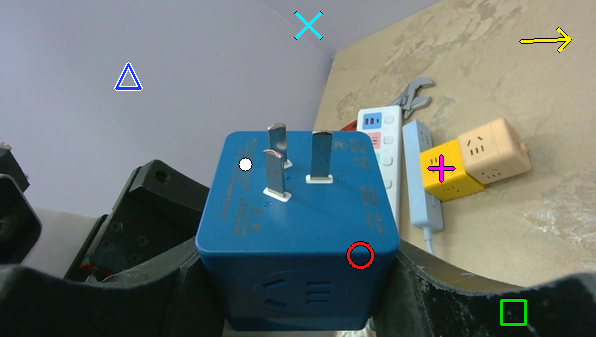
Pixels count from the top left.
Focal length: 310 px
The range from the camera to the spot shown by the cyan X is 78.2 cm.
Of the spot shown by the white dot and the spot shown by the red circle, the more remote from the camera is the spot shown by the white dot.
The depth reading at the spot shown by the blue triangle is 55.9 cm.
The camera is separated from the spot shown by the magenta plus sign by 40.4 cm.
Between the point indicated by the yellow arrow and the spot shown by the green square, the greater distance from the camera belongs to the point indicated by the yellow arrow.
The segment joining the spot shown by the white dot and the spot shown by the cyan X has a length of 76.9 cm.
